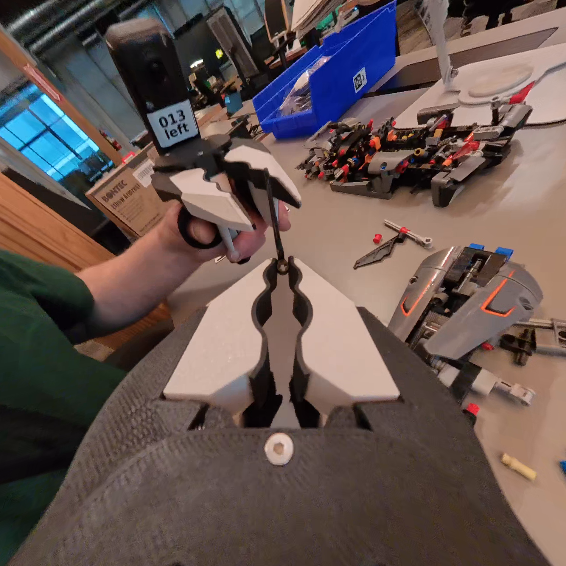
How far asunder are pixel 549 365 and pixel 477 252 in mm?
76

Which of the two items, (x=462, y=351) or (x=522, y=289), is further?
(x=522, y=289)

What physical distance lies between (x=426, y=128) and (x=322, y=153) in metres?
0.133

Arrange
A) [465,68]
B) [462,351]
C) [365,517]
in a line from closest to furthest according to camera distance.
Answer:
[365,517]
[462,351]
[465,68]

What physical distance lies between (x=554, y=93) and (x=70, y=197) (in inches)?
265.12

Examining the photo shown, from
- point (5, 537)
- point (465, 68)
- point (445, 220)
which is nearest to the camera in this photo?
point (5, 537)

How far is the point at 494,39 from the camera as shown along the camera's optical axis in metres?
0.409

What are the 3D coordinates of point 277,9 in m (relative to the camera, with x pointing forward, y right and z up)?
(2.316, -0.053, 2.639)

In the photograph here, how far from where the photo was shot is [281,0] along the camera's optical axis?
2.247 m

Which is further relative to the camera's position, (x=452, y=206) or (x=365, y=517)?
(x=452, y=206)

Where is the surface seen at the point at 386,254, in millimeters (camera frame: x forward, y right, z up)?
(241, 104, 29)

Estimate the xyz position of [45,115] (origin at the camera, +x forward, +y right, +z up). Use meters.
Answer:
(4.619, -4.589, 3.235)

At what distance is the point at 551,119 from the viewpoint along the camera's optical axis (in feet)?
0.802

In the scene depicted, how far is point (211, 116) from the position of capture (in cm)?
161.9

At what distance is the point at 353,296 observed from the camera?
0.233 m

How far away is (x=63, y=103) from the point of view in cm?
356.8

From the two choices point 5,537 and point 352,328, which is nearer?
point 352,328

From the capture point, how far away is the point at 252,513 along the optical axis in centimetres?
4.1

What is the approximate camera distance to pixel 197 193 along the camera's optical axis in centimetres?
16.0

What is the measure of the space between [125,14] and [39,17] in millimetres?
1637

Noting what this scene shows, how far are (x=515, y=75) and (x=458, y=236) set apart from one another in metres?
0.266

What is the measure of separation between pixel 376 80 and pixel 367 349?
70.0 centimetres

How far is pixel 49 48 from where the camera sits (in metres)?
4.565
